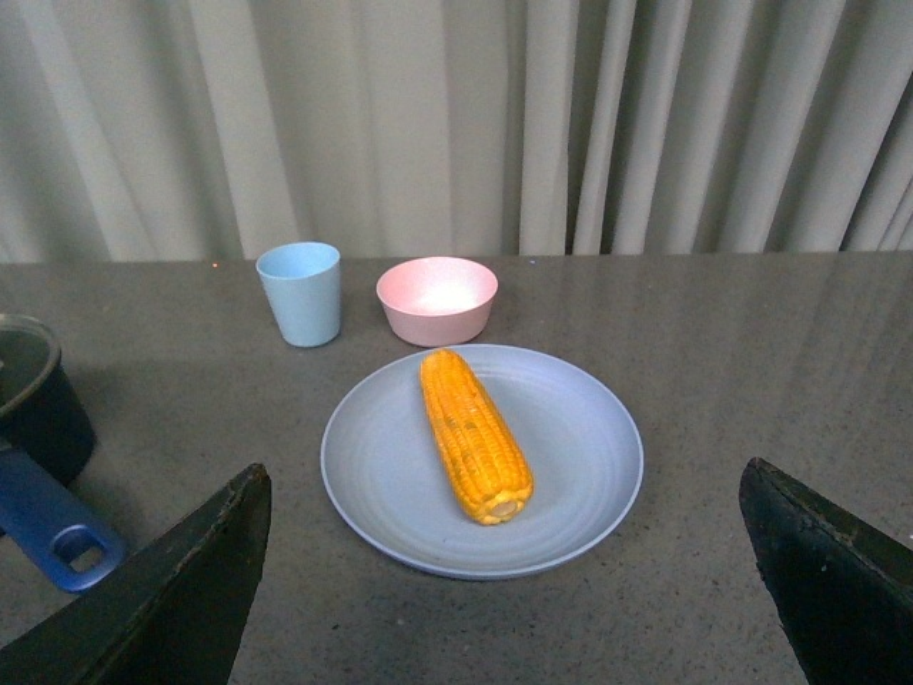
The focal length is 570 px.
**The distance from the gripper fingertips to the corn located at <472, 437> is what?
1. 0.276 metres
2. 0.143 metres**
1

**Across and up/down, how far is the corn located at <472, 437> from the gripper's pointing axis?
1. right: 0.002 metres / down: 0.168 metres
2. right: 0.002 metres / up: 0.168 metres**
1

